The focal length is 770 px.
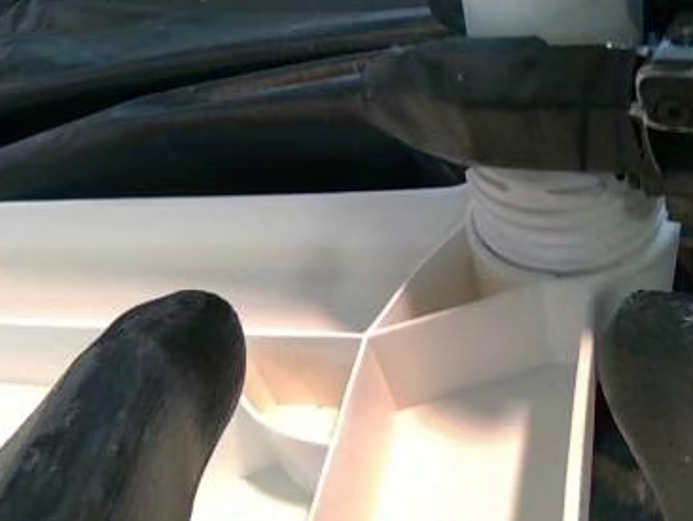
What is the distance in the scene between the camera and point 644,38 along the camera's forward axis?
0.453 feet

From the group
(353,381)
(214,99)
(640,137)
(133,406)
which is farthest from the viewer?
(214,99)

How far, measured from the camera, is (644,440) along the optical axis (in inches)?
3.71

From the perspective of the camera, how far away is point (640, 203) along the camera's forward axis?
165 millimetres

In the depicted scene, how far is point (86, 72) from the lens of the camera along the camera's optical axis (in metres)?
0.348

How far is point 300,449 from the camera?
0.175 m

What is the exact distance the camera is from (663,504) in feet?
0.296

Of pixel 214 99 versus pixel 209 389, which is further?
pixel 214 99

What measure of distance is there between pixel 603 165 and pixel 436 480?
7.8 centimetres

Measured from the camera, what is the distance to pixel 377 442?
0.174 m

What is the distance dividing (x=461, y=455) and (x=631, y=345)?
0.272 ft

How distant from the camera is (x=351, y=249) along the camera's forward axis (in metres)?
0.220

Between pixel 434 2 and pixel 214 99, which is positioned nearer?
pixel 434 2

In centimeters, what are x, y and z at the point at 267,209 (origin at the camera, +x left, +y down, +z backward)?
(2.3, -1.5, -22.3)

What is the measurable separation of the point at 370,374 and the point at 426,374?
14 millimetres

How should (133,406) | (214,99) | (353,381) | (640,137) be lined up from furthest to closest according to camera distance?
(214,99) → (353,381) → (640,137) → (133,406)

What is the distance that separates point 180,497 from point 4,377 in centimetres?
16.1

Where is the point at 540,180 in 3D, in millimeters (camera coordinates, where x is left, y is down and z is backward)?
(-41, -17, -160)

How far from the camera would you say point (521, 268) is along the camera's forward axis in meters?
0.180

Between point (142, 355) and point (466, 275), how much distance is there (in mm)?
127

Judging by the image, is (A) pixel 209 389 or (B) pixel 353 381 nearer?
(A) pixel 209 389

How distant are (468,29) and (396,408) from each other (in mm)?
87

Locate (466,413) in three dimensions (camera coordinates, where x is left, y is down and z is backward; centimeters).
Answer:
(-2.8, 3.5, -17.8)
